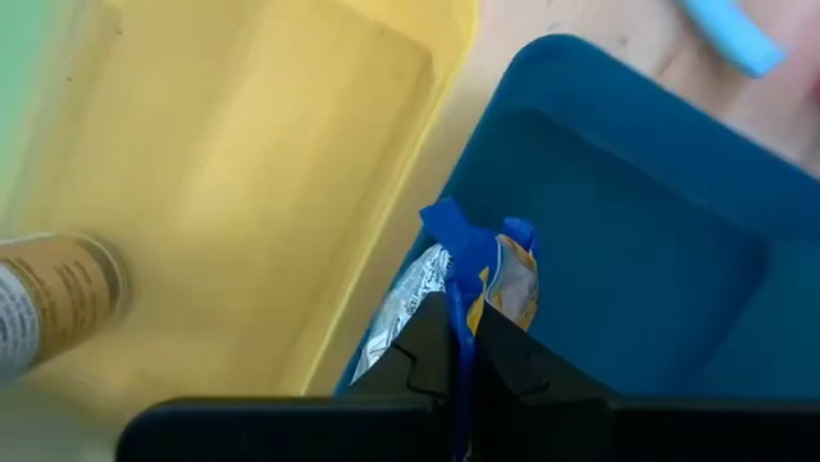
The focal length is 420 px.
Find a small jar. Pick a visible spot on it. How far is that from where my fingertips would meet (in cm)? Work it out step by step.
Where the fingertips would meet: pixel (452, 307), depth ~ 11.0 cm
Small jar: pixel (58, 289), depth ~ 17.5 cm
Forward = object depth - fingertip depth = 17.5 - 11.0 = 6.5 cm
Right of the fingertips ~ -16.1 cm
Down from the fingertips ~ 0.4 cm
Straight-line distance = sqrt(forward**2 + right**2 + down**2) = sqrt(6.5**2 + (-16.1)**2 + 0.4**2) = 17.4 cm
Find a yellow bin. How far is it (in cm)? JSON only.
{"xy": [256, 167], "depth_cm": 20.8}
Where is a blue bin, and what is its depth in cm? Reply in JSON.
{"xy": [641, 257], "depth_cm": 21.2}
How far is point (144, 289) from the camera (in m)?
0.22
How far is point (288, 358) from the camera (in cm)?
22.4
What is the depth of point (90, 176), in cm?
21.0
